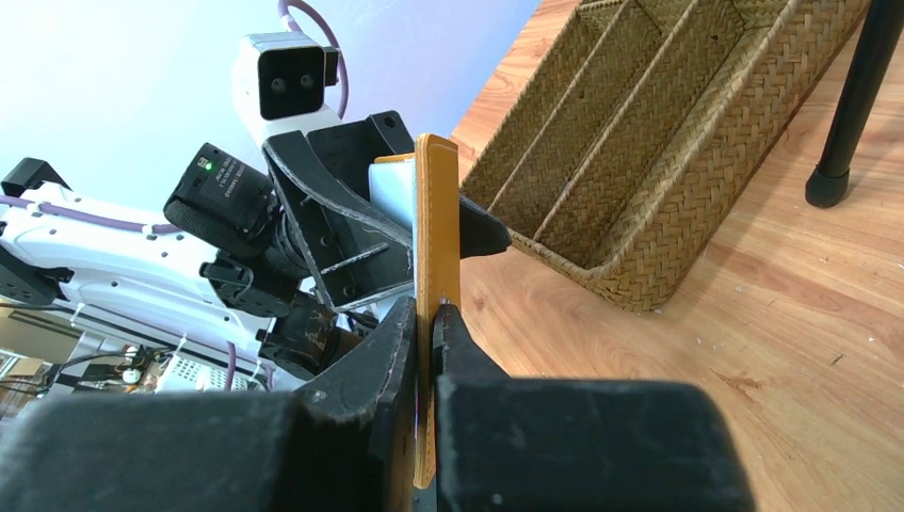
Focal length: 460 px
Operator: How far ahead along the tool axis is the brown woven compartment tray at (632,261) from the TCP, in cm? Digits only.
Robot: 10.1
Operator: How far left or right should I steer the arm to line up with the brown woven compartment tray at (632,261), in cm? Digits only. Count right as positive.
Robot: 12.3
